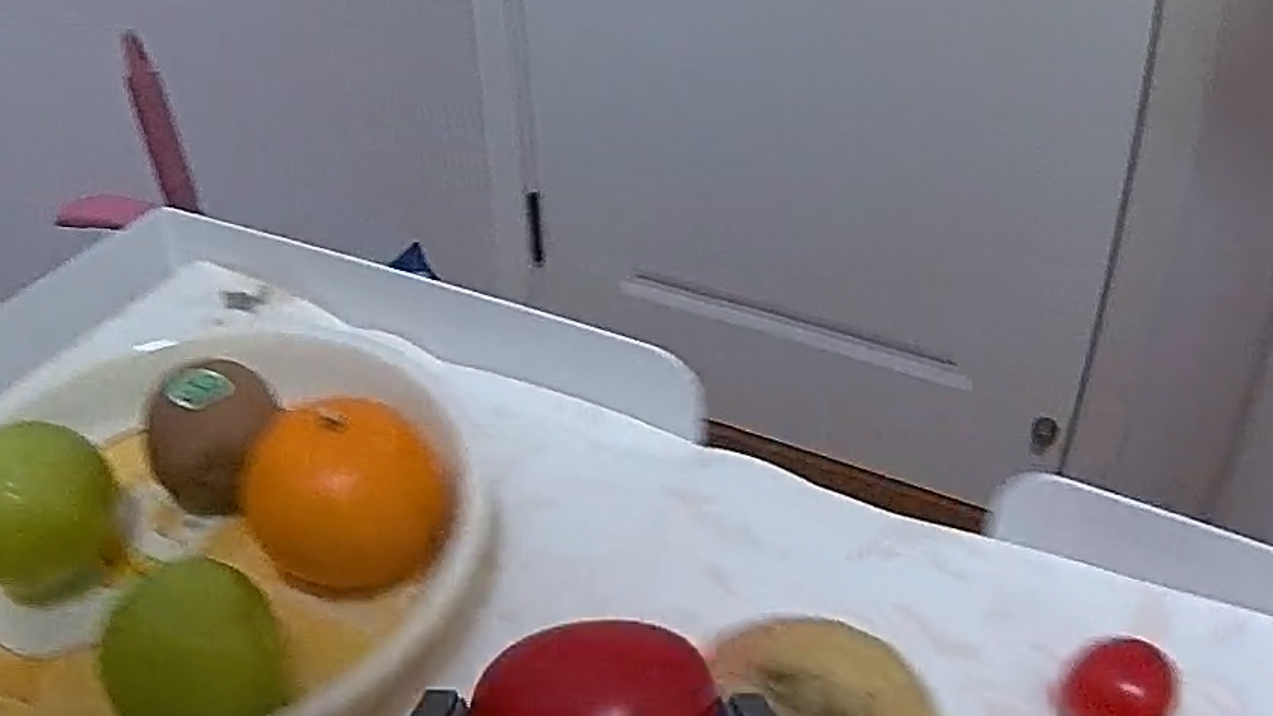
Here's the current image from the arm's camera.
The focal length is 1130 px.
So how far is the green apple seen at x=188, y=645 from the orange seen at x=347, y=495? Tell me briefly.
I get 0.068 m.

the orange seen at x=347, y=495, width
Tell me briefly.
About 0.063 m across.

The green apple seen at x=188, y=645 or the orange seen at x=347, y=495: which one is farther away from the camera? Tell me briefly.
The orange.

